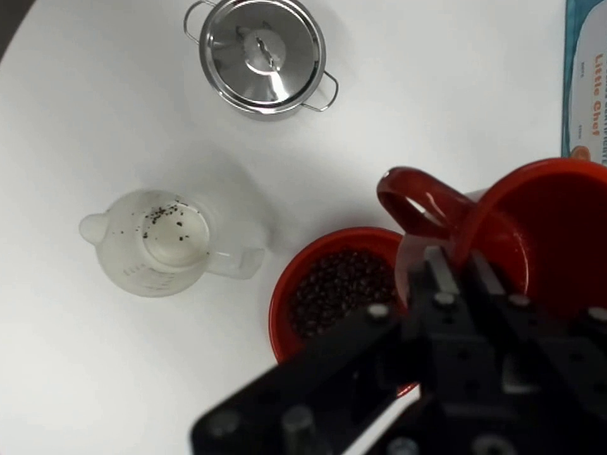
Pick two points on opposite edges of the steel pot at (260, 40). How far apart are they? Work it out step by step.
True size ≈ 9.7 cm
Opposite edges: (200, 59), (325, 59)
Size in pixels = 325 - 200 = 125 px
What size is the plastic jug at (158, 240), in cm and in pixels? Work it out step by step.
True size ≈ 14.1 cm
Opposite edges: (97, 254), (257, 220)
Size in pixels = √((257 - 97)² + (254 - 220)²) = 164 px
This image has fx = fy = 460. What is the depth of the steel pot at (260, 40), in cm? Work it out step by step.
Depth = focal length · true size / size in pixels = 460 · 9.7 / 125 = 35.7 cm
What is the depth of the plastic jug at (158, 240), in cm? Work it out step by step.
Depth = focal length · true size / size in pixels = 460 · 14.1 / 164 = 39.5 cm
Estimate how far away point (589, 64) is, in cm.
45.2
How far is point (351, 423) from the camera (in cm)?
10.9
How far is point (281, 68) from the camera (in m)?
0.372
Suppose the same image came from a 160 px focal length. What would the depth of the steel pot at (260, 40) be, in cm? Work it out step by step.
Depth = focal length · true size / size in pixels = 160 · 9.7 / 125 = 12.4 cm
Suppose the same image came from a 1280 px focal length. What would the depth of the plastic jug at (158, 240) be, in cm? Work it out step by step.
Depth = focal length · true size / size in pixels = 1280 · 14.1 / 164 = 110.0 cm
